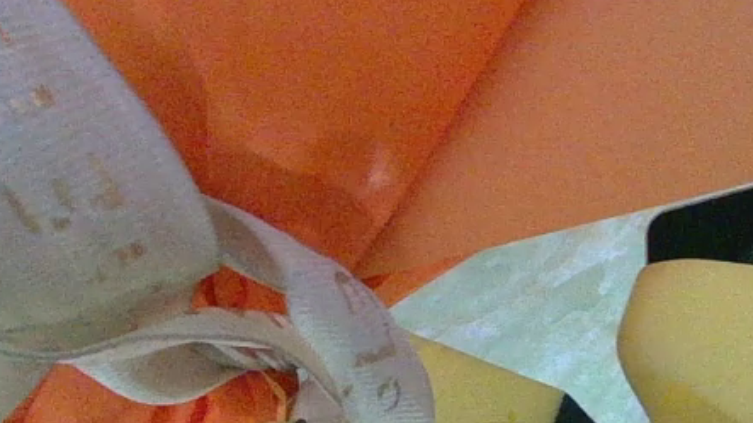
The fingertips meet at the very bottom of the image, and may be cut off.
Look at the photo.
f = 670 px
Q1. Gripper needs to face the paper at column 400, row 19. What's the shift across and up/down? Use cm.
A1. 0.1 cm right / 5.2 cm up

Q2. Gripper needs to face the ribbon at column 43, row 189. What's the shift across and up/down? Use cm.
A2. 3.2 cm left / 4.4 cm up

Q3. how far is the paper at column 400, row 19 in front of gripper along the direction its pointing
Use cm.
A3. 1.5 cm

